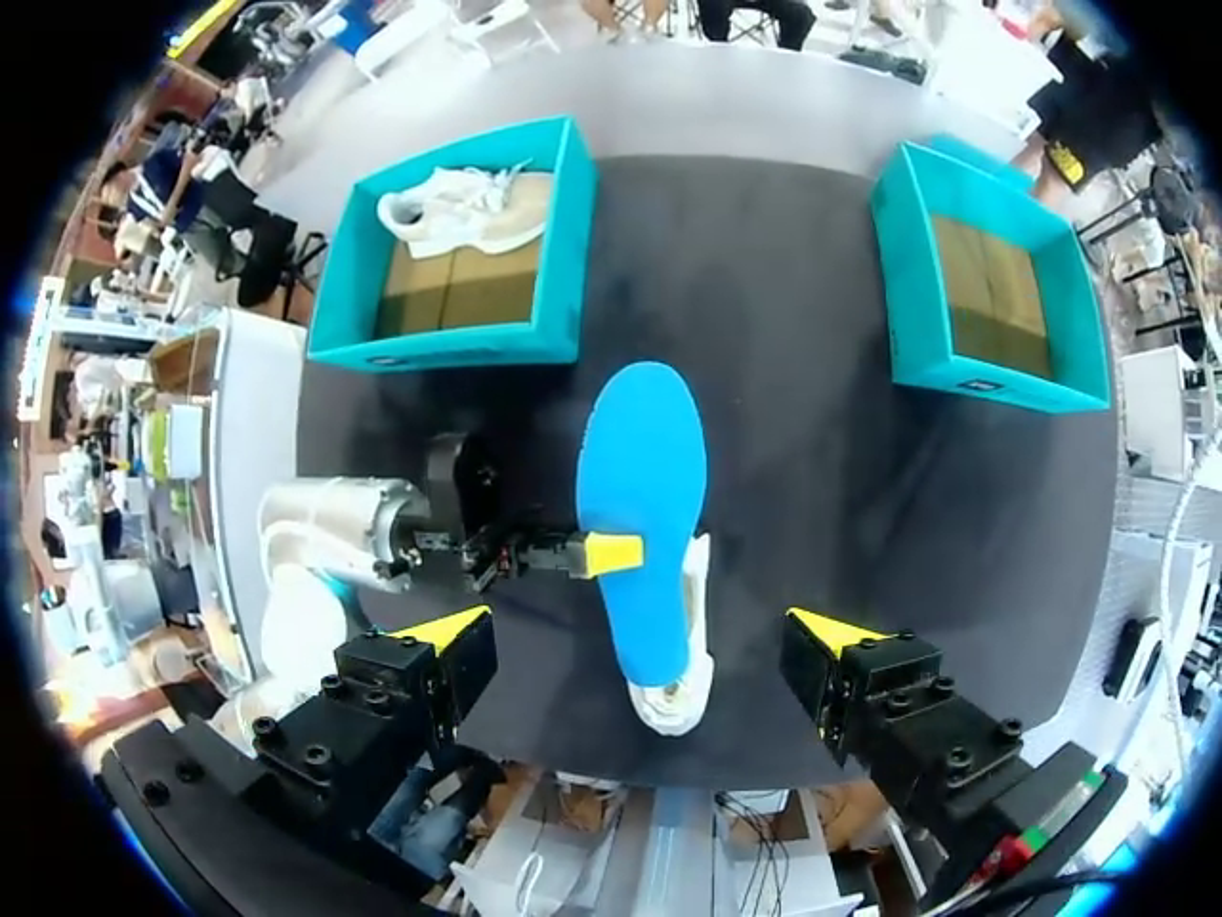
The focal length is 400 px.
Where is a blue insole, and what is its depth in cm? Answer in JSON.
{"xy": [642, 469], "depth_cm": 27.2}
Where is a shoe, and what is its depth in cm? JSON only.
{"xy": [489, 211], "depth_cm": 41.5}
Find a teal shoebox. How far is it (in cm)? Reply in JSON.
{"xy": [468, 306], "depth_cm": 50.3}
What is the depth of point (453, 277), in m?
0.505
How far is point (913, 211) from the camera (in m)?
0.309
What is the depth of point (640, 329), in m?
0.479
